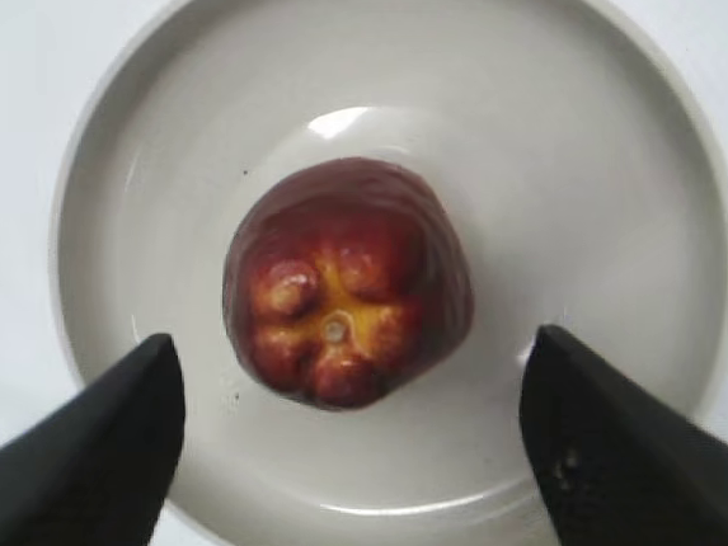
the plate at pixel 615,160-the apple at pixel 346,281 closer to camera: apple
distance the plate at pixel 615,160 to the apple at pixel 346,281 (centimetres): 11
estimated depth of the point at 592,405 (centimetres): 10
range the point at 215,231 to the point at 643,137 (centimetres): 15
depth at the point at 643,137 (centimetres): 21
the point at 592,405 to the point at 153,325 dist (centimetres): 19
